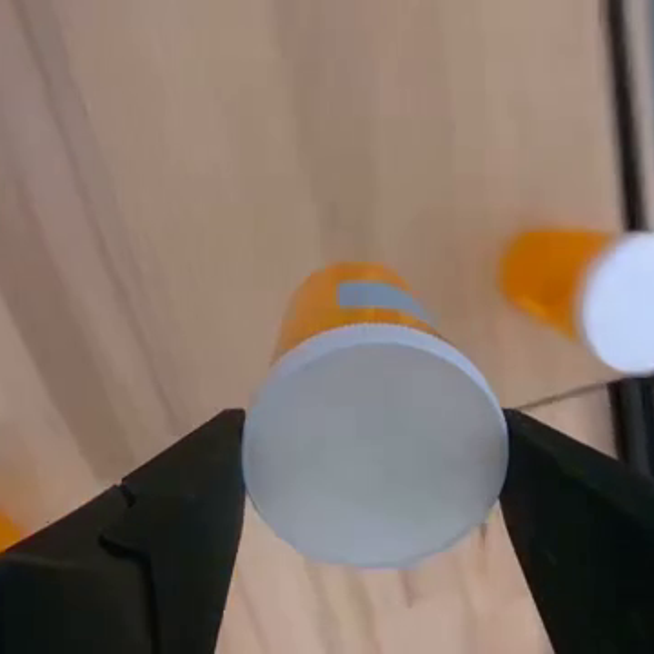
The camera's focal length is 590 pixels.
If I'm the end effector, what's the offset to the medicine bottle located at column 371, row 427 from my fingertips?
left: 0.2 centimeters, then up: 0.8 centimeters, then back: 1.3 centimeters

